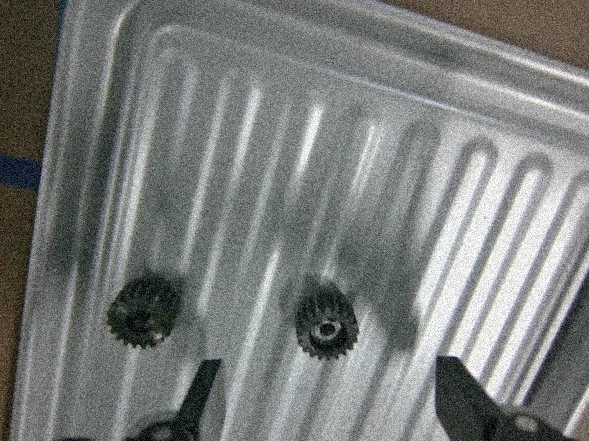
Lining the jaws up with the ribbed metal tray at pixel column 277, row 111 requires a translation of 1.8 cm left and 9.5 cm up.
